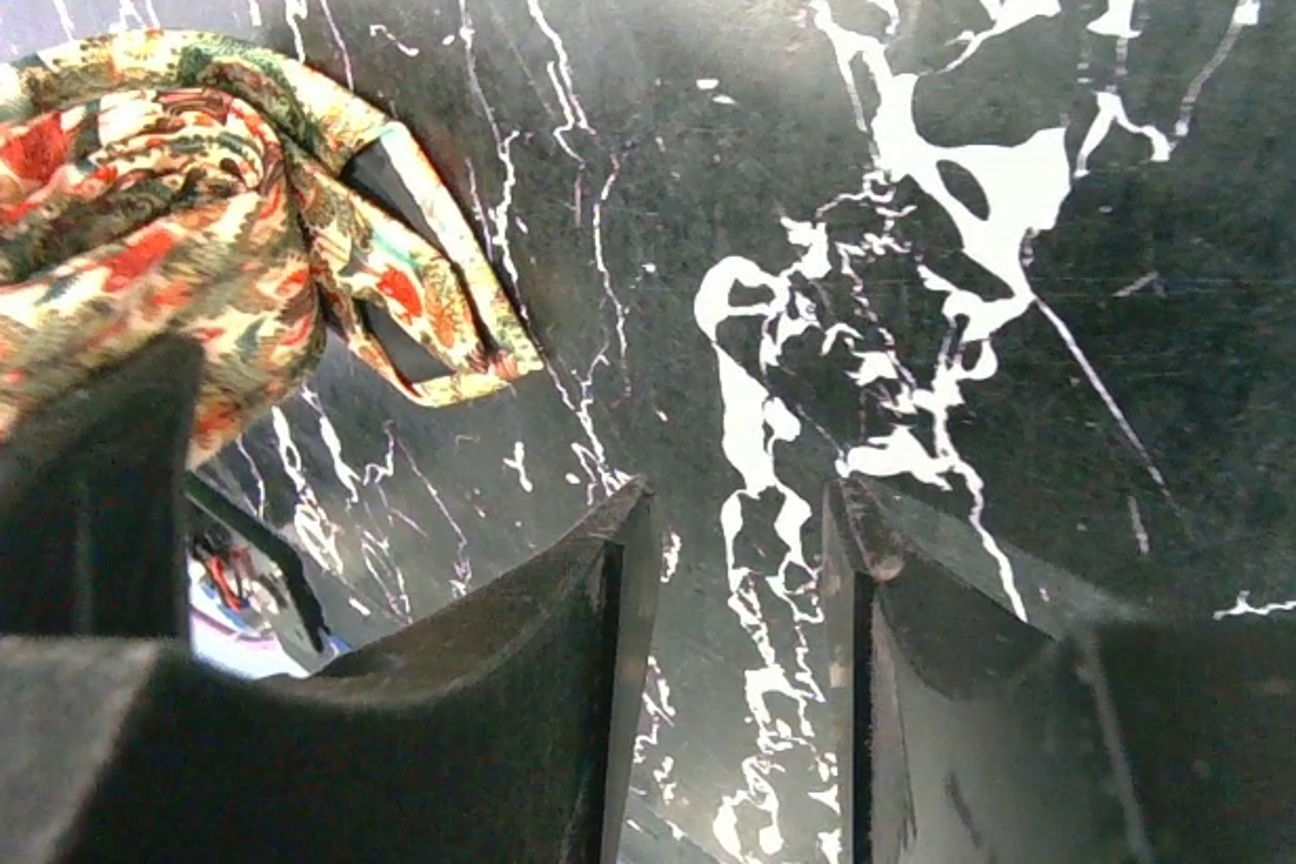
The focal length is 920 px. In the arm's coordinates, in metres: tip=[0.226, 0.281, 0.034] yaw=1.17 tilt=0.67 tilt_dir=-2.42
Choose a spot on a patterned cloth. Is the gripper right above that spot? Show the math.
Patterned cloth: pixel (123, 202)
Going straight down, the gripper lands at: (806, 435)
Offset right in the picture: about -0.130 m
Offset up in the picture: about 0.028 m
Picture right, in the arm's axes = (cos(yaw), sin(yaw)) = (cos(1.17), sin(1.17)) = (0.390, 0.921)
Picture up, in the arm's axes = (-sin(yaw), cos(yaw)) = (-0.921, 0.390)
Move = offset right * picture right + offset up * picture up = -0.130 * (0.390, 0.921) + 0.028 * (-0.921, 0.390) = (-0.076, -0.109) m
Goal = tip + move = (0.226, 0.281) + (-0.076, -0.109) = (0.150, 0.172) m
Length of the move = sqrt((-0.076)^2 + (-0.109)^2) = 0.133 m
Lined up (within 0.02 m)? 0.133 >= 0.02, so no
